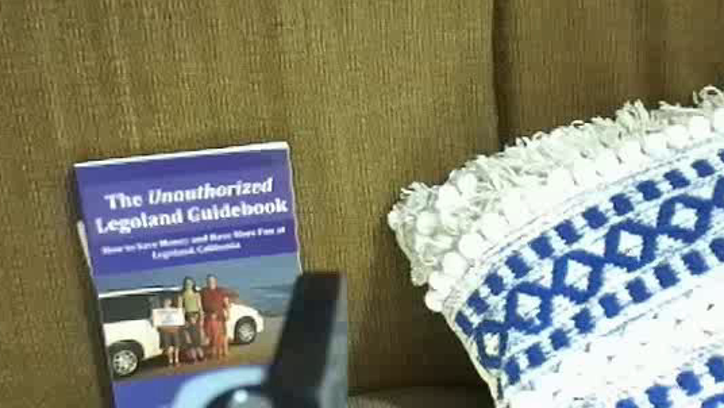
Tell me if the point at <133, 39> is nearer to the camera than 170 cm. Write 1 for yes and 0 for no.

1

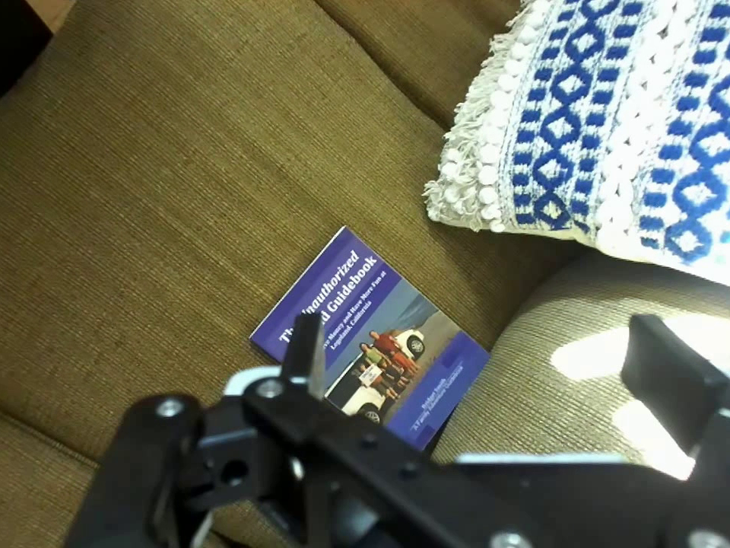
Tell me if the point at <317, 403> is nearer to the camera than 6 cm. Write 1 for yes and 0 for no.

0

